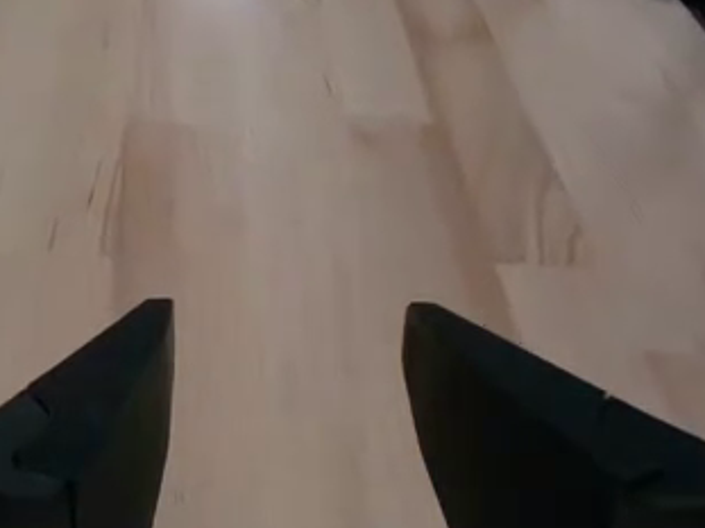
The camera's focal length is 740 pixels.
greater camera distance (pixel x=295, y=472, pixel x=622, y=377) ... pixel x=622, y=377
depth margin pixel x=37, y=234 over pixel x=78, y=443 ... 6.7 inches
pixel x=96, y=105 ↔ pixel x=37, y=234 distance ... 2.9 inches
d(pixel x=78, y=443, pixel x=275, y=302) ... 7.2 inches
lens-to-pixel x=343, y=121 distance ... 12.6 inches
measured depth of pixel x=96, y=105 ... 11.1 inches
range to pixel x=275, y=302 ... 9.6 inches
line length pixel x=622, y=377 to pixel x=343, y=121 ... 5.8 inches
